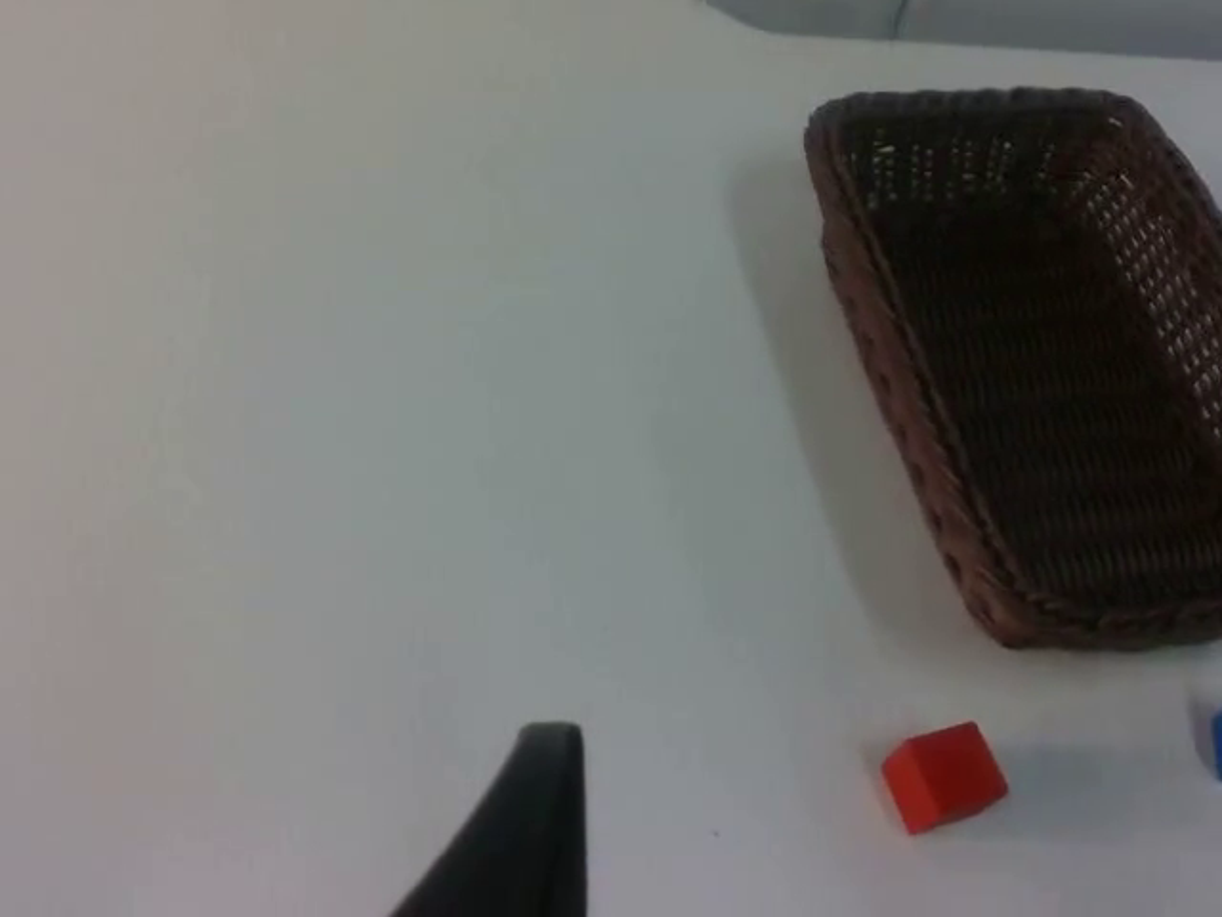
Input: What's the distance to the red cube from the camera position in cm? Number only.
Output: 42.2
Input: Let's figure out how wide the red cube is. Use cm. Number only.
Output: 4.0
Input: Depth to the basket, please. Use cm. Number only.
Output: 51.9
